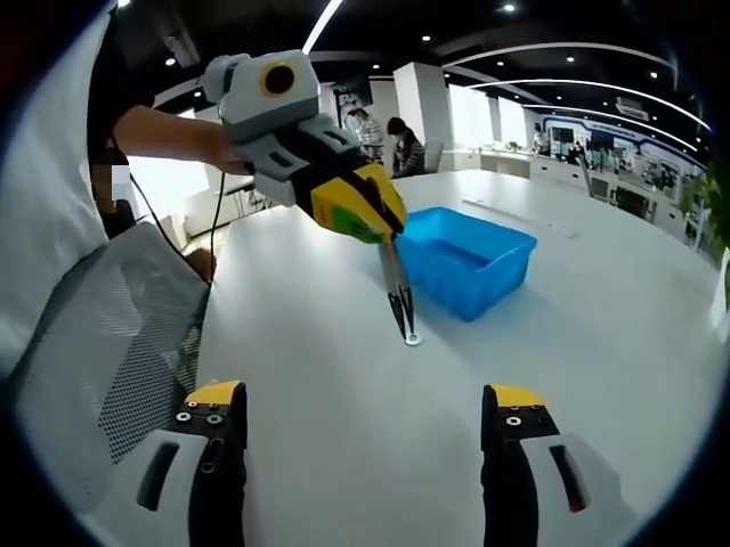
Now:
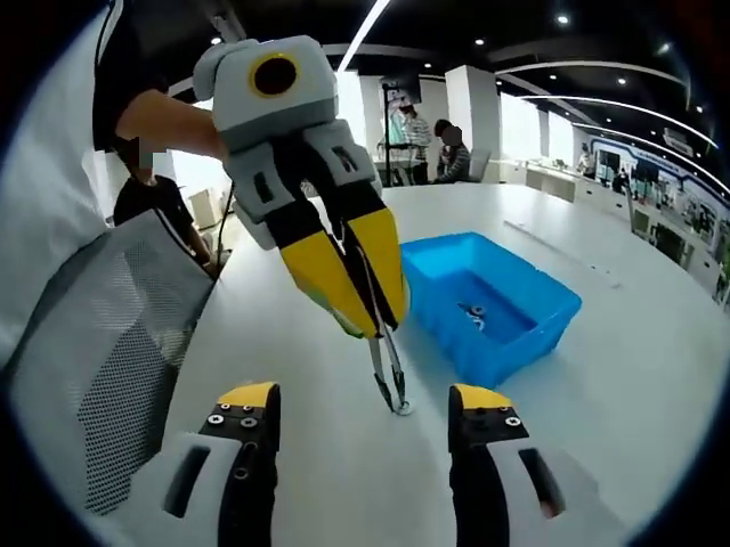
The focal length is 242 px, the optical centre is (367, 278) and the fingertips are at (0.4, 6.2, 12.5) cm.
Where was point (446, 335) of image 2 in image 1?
[432, 280]
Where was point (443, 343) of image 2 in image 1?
[430, 288]
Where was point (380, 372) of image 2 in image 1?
[393, 289]
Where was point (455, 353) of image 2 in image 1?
[442, 291]
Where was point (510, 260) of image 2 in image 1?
[473, 223]
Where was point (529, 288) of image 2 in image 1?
[492, 240]
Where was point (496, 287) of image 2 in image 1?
[464, 247]
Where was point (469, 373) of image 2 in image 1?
[456, 304]
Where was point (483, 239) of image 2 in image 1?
[448, 211]
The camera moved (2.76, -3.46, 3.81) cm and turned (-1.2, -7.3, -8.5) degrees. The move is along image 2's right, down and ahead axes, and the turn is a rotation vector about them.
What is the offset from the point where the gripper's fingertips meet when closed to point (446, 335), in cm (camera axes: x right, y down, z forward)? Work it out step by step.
Same point in image 1: (432, 280)
Lens distortion: small
Without the rotation = (432, 280) rotated by (1.2, 7.3, 8.5) degrees = (466, 287)
Disparity in y = 287 - 335 = -48 px
Pixels from centre = 287 - 278 = 9 px
Depth = (focal length × move down - pixels from centre × move ahead) / disparity = (242 × (-3.46) - 9 × 3.81) / (-48) = (-837.32 - 34.29) / (-48) = -871.61 / (-48) = 18.2 cm
Right of the camera ≈ 6.3 cm
Down from the camera ≈ 4.5 cm
From the fingertips = (right, down, depth) - fingertips = (6.3, 4.5, 18.2) - (0.4, 6.2, 12.5) = (5.9, -1.7, 5.7) cm
Between the fingers? no
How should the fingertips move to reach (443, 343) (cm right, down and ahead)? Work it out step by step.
Same point in image 1: (430, 288)
Lens distortion: small
Without the rotation = (430, 288) rotated by (1.2, 7.3, 8.5) degrees = (462, 295)
Disparity in y = 295 - 343 = -48 px
Pixels from centre = 295 - 278 = 17 px
Depth = (focal length × move down - pixels from centre × move ahead) / disparity = (242 × (-3.46) - 17 × 3.81) / (-48) = (-837.32 - 64.77) / (-48) = -902.09 / (-48) = 18.8 cm
Right of the camera ≈ 6.3 cm
Down from the camera ≈ 5.4 cm
From the fingertips = (right, down, depth) - fingertips = (6.3, 5.4, 18.8) - (0.4, 6.2, 12.5) = (5.9, -0.8, 6.3) cm
Between the fingers? no
